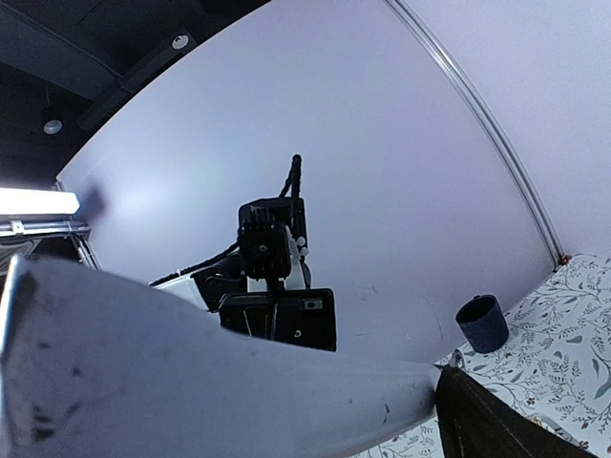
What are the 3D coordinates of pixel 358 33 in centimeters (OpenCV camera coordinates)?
(12.3, -46.3, 67.9)

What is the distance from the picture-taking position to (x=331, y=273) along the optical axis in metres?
0.702

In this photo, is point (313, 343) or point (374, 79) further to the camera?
point (374, 79)

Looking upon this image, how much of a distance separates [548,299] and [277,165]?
65.2cm

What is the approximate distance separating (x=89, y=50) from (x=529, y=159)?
295.0 centimetres

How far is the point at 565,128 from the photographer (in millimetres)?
437

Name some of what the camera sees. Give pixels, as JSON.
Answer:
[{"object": "white handle", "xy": [191, 382]}]

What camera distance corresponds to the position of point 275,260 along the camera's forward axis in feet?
0.799

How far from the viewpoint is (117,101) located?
7.699 feet

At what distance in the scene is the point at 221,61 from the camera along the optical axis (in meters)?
0.704

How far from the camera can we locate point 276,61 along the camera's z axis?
0.695 meters

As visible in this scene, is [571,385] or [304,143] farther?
[304,143]

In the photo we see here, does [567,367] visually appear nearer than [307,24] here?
Yes

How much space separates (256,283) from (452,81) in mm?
667

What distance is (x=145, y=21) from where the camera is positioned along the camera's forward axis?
7.059 ft

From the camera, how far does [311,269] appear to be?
0.704m

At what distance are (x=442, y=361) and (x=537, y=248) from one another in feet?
1.207

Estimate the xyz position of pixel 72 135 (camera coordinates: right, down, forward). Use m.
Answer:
(-2.124, -0.833, 2.332)
